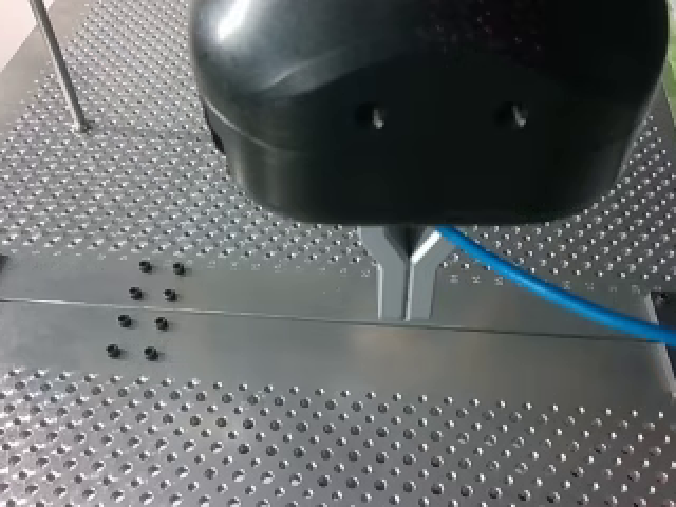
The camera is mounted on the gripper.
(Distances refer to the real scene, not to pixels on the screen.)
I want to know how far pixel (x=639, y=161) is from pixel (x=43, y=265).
about 0.601 metres
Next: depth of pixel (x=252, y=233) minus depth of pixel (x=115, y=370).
about 0.100 metres
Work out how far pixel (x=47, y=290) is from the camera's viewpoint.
about 0.565 metres
